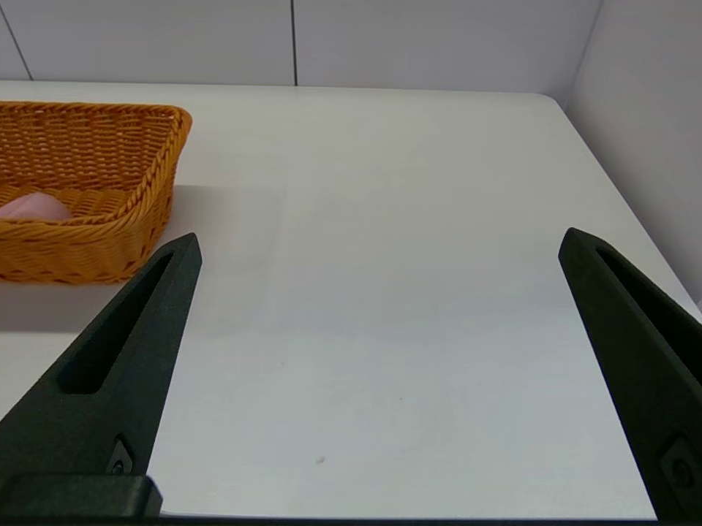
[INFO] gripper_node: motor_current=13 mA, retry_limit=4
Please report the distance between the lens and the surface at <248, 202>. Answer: Around 0.497 meters
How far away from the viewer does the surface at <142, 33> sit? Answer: Around 0.644 meters
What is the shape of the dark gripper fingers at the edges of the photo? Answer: Long, tapered wedges
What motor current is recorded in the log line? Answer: 13 mA
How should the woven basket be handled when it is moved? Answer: Grasp it gently by the rim and keep it level so that its contents do not fall out.
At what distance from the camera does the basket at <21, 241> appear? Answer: Around 0.328 meters
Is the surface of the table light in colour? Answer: Yes, it is white.
